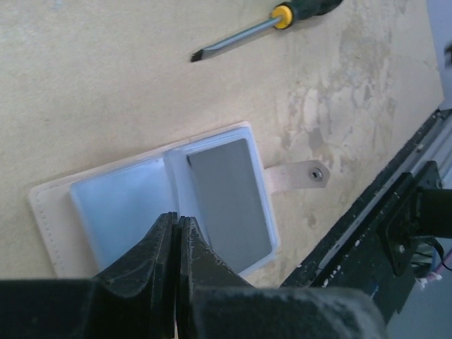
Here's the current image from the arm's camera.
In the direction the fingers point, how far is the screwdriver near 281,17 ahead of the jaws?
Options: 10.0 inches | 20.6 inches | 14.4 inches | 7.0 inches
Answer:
7.0 inches
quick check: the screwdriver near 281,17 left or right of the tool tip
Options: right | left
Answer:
right
